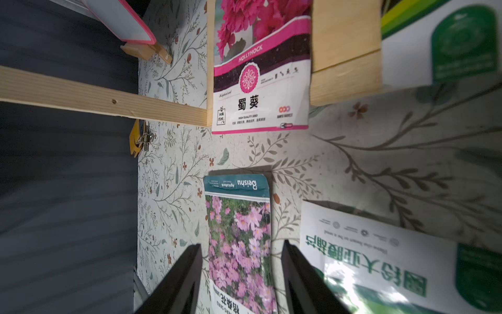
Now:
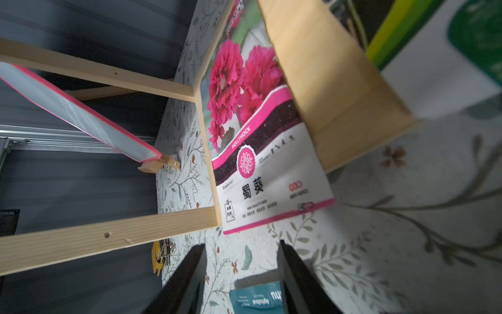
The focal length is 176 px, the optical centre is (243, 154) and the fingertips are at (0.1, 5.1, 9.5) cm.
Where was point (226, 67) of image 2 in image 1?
out of view
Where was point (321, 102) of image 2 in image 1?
[330, 47]
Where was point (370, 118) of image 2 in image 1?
[358, 76]
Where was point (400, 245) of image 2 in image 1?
[333, 166]
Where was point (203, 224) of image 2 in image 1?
[195, 121]
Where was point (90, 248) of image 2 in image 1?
[100, 107]
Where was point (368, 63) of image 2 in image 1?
[378, 28]
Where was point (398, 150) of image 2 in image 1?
[364, 107]
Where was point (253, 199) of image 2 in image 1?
[246, 112]
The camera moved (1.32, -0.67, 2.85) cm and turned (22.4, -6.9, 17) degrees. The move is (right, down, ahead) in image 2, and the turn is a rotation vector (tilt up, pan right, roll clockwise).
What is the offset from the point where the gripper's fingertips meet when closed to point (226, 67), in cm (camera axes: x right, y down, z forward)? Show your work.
In image 1: out of view, so can't triangulate
Estimated depth ≈ 17.8 cm
Right of the camera ≈ -1.7 cm
Down from the camera ≈ -8.1 cm
Offset = (right, down, depth) − fingertips = (-1.7, -8.1, 17.8) − (0.1, 5.1, 9.5) = (-1.8, -13.2, 8.3) cm
Between the fingers? no
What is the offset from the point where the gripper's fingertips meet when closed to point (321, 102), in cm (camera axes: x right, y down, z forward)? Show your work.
In image 1: (330, 47)
Lens distortion: small
Corrected for the turn = (330, 47) rotated by (-22.4, 6.9, -17) degrees = (318, 102)
Shift in x = 318 − 321 = -3 px, too small to triangulate
Estimated depth ≈ 9.8 cm
Right of the camera ≈ 4.4 cm
Down from the camera ≈ -2.7 cm
Offset = (right, down, depth) − fingertips = (4.4, -2.7, 9.8) − (0.1, 5.1, 9.5) = (4.3, -7.8, 0.3) cm
Between the fingers? no
